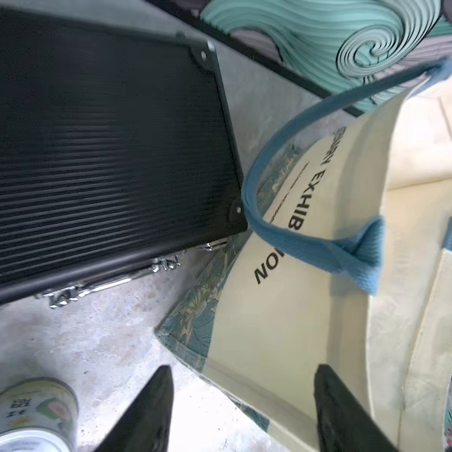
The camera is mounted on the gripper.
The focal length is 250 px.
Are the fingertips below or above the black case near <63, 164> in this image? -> In the image, the fingertips are below the black case near <63, 164>.
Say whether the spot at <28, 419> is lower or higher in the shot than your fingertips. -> The spot at <28, 419> is lower in the shot.
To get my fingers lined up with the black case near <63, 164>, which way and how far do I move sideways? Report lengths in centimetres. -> Estimate: 14.3 cm to the left.
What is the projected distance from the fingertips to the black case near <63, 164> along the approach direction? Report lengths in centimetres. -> Something like 14.0 cm.
